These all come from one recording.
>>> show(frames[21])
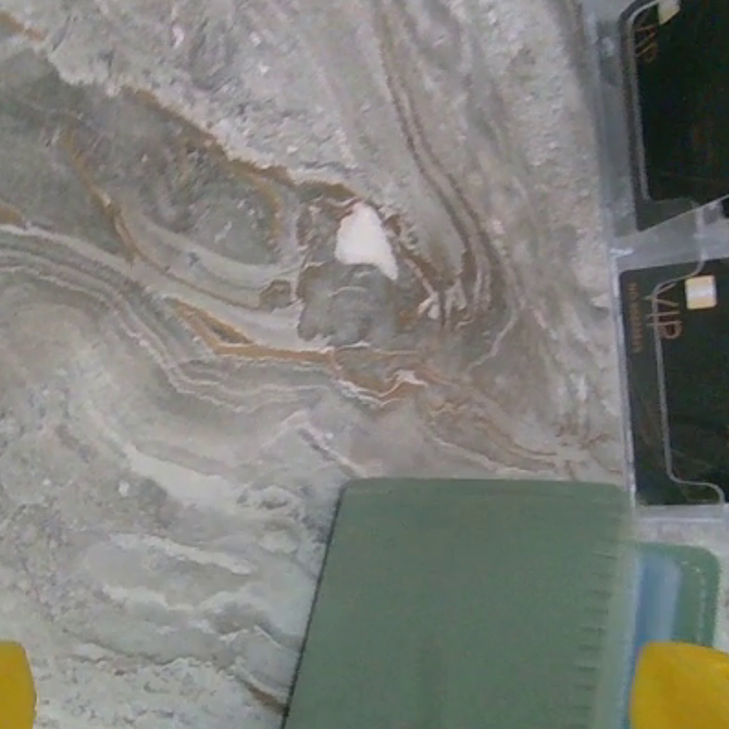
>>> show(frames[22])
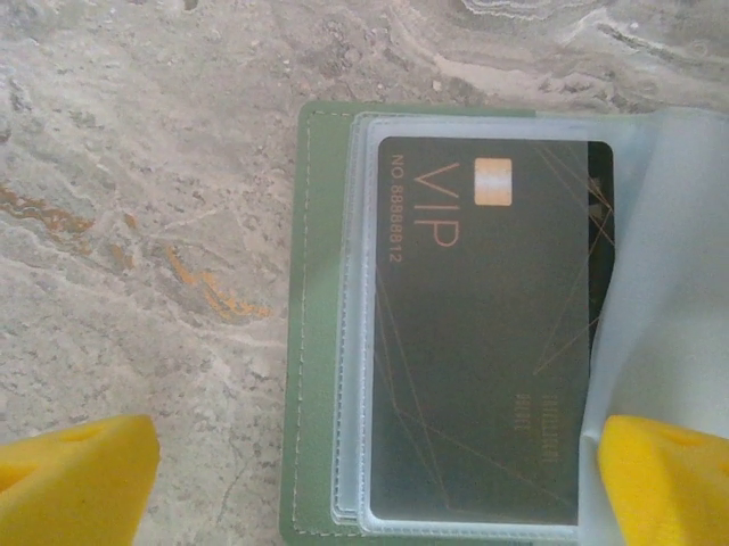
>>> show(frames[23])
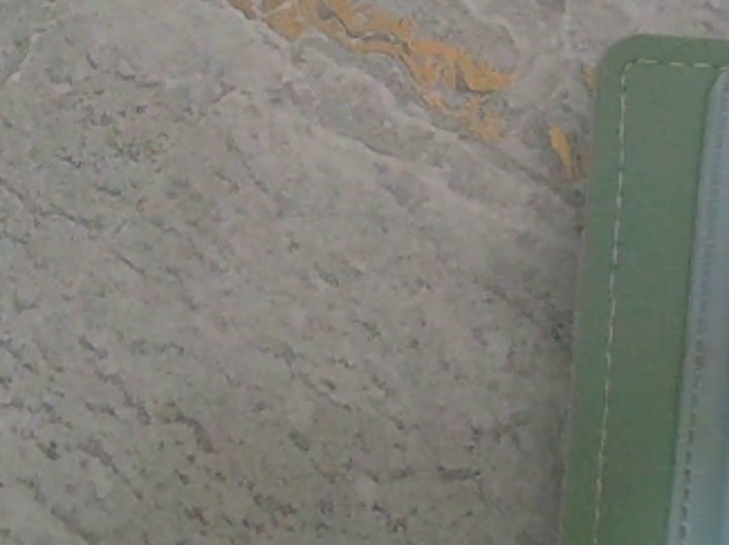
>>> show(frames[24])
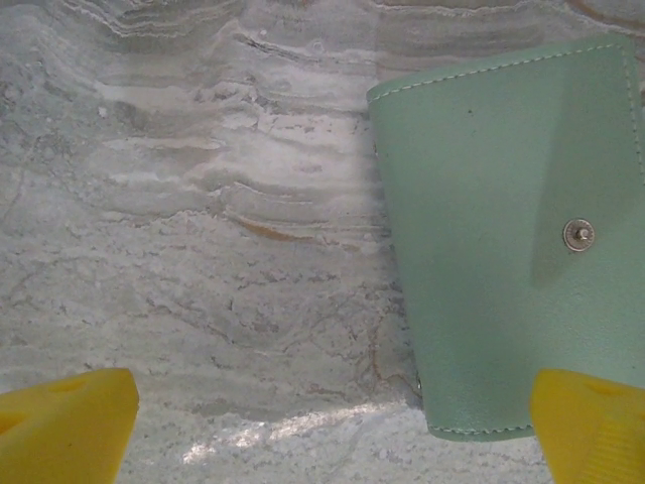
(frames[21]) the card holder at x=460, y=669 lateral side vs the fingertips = right
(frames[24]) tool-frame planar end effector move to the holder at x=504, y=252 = 4.7 cm right, then 2.3 cm up
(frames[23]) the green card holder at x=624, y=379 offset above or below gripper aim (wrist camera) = 0.5 cm up
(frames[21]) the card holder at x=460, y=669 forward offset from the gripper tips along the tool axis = 3.9 cm
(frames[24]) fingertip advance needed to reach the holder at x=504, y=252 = 2.7 cm
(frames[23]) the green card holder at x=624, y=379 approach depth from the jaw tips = 1.5 cm
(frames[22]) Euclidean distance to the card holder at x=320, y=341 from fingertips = 2.6 cm
